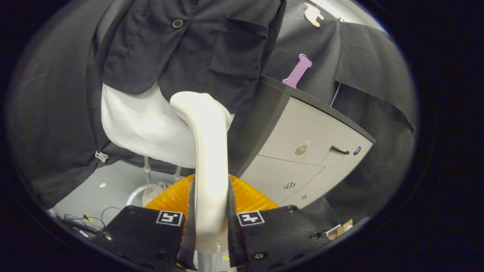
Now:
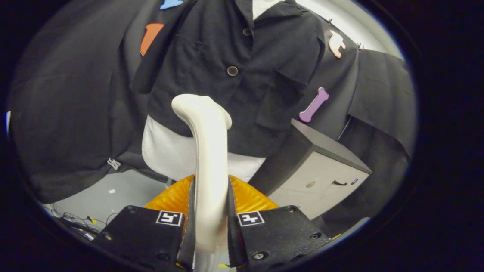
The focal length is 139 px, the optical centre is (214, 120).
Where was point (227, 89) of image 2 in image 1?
[173, 40]
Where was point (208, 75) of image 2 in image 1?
[154, 31]
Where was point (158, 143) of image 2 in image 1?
[112, 109]
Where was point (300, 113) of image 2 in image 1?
[283, 80]
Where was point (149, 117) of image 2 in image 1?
[103, 84]
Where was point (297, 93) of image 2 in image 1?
[256, 34]
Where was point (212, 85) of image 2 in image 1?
[159, 40]
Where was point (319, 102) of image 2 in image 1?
[303, 69]
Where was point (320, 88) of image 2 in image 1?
[301, 54]
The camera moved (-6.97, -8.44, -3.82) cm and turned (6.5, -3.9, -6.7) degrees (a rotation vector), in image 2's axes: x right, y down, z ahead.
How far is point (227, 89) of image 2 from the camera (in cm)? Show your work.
In image 1: (173, 40)
Lens distortion: too large to triangulate
Estimated depth ≈ 26.9 cm
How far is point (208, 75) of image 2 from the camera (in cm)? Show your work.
In image 1: (154, 31)
Lens distortion: too large to triangulate
Estimated depth ≈ 26.4 cm
